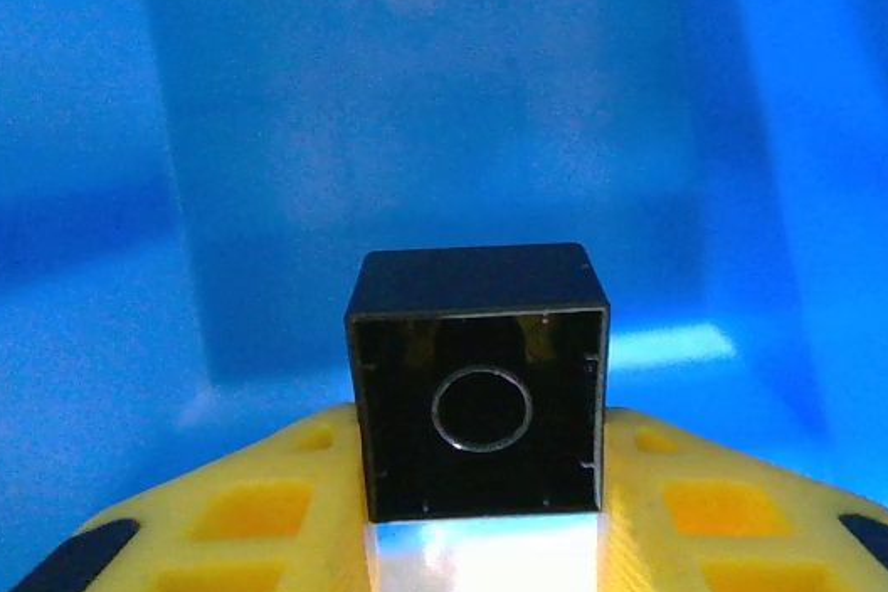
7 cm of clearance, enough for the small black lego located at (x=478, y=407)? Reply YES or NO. YES
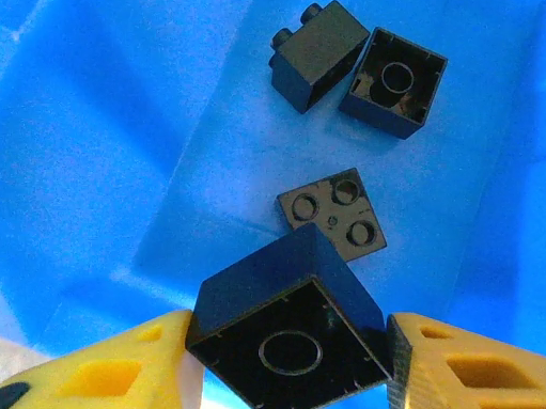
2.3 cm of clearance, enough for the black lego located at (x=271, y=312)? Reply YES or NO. NO
